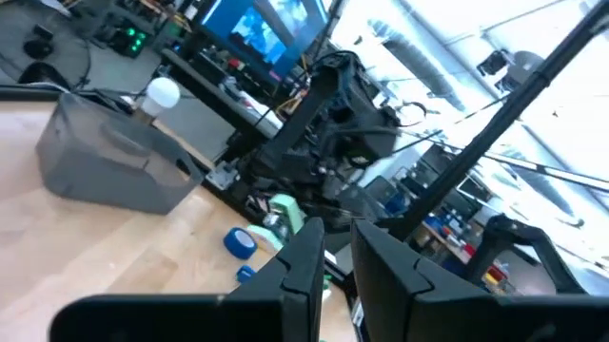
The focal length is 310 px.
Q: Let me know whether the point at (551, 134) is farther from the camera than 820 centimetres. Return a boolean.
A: False
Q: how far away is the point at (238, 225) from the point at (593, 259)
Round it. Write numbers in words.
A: Five hundred thirty-five centimetres
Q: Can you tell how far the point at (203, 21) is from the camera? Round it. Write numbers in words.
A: Ninety-one centimetres
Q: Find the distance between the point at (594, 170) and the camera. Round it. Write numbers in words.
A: Three hundred forty-five centimetres
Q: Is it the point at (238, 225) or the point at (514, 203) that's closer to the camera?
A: The point at (238, 225)
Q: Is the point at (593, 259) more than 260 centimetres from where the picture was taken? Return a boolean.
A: True
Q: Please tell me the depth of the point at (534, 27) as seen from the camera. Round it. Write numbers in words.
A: Three hundred fifteen centimetres
